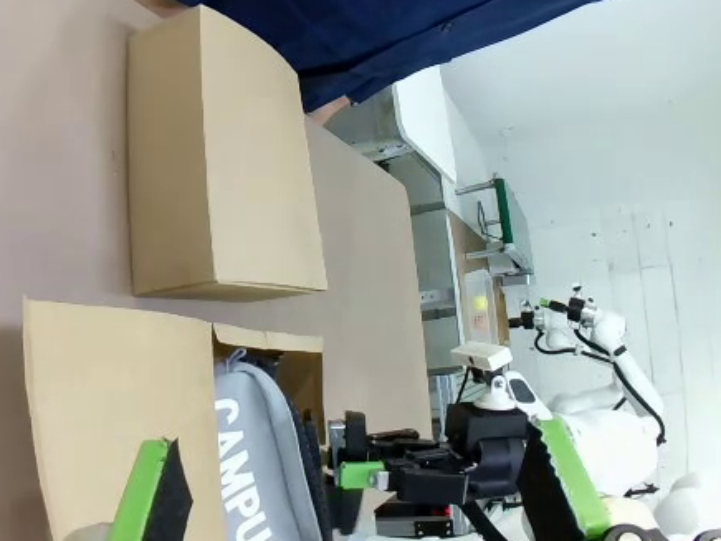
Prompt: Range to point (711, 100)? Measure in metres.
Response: Roughly 3.318 m

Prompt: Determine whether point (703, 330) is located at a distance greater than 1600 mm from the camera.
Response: Yes

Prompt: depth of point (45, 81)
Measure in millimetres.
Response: Roughly 405 mm

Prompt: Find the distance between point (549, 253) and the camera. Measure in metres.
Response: Roughly 3.720 m

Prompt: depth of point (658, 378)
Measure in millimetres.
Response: Roughly 3272 mm

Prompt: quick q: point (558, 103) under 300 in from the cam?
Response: Yes

